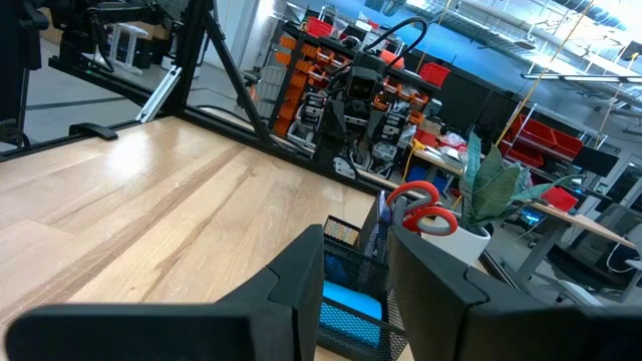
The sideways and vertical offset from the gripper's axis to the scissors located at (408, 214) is 8 cm right and 10 cm down.
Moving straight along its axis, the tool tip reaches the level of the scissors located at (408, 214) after 22 cm.
